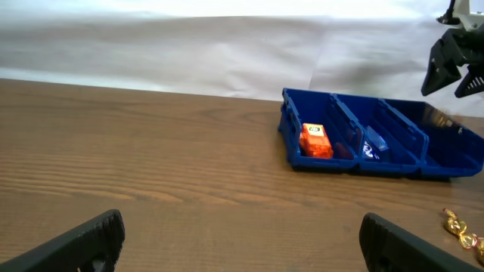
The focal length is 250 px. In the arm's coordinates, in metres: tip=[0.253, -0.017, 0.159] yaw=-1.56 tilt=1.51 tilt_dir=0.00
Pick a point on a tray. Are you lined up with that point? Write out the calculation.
Tray: pixel (393, 168)
Going straight down, the gripper lands: below the picture
Error right in the picture ≈ 0.248 m
Error up in the picture ≈ 0.256 m
Picture right, in the arm's axes = (cos(yaw), sin(yaw)) = (cos(-1.56), sin(-1.56)) = (0.011, -1.000)
Picture up, in the arm's axes = (-sin(yaw), cos(yaw)) = (1.000, 0.011)
Move = error right × picture right + error up × picture up = 0.248 × (0.011, -1.000) + 0.256 × (1.000, 0.011) = (0.259, -0.245) m
New position = tip + move = (0.253, -0.017) + (0.259, -0.245) = (0.512, -0.262) m
Length of the move = √(0.259² + (-0.245)²) = 0.357 m
Lined up (within 0.02 m)? 0.357 ≥ 0.02, so no
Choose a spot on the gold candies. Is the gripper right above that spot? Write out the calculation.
Gold candies: pixel (463, 230)
Going straight down, the gripper lands: below the picture
Error right in the picture ≈ 0.298 m
Error up in the picture ≈ 0.162 m
Picture right, in the arm's axes = (cos(yaw), sin(yaw)) = (cos(-1.56), sin(-1.56)) = (0.011, -1.000)
Picture up, in the arm's axes = (-sin(yaw), cos(yaw)) = (1.000, 0.011)
Move = error right × picture right + error up × picture up = 0.298 × (0.011, -1.000) + 0.162 × (1.000, 0.011) = (0.165, -0.296) m
New position = tip + move = (0.253, -0.017) + (0.165, -0.296) = (0.418, -0.313) m
Length of the move = √(0.165² + (-0.296)²) = 0.339 m
Lined up (within 0.02 m)? 0.339 ≥ 0.02, so no
